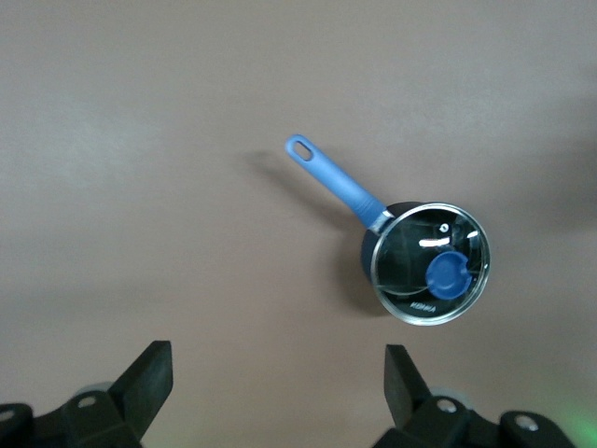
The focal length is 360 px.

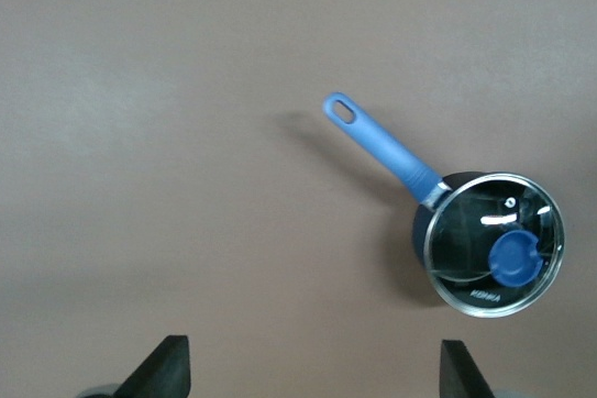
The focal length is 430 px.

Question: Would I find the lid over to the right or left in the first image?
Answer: right

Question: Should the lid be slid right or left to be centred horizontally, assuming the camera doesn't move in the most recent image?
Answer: left

